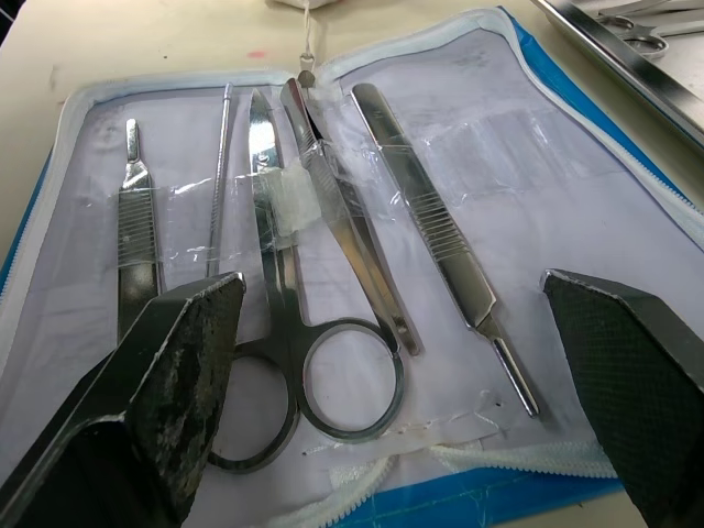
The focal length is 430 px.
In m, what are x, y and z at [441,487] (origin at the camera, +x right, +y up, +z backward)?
(0.017, -0.043, -0.081)

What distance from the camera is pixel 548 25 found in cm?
18.4

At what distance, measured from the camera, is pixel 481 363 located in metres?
0.09

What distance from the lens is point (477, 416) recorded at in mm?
86

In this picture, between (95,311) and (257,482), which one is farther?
(95,311)

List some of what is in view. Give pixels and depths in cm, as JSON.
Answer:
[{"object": "instruments", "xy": [355, 252], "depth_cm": 11.2}]

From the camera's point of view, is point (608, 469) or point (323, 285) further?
point (323, 285)

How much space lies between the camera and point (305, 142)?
13.9cm

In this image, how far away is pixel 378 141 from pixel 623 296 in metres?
0.09

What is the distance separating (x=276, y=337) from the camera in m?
0.10

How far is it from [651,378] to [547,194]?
0.07 meters

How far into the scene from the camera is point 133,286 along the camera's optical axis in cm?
11.0

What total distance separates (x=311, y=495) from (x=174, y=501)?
2.7 centimetres

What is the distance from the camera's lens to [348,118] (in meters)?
0.15

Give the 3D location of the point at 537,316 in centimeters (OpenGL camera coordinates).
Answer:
(4.3, -1.3, -9.9)

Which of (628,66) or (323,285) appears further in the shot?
(628,66)

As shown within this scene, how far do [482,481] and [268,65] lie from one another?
0.17 m

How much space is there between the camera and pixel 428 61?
0.17 metres
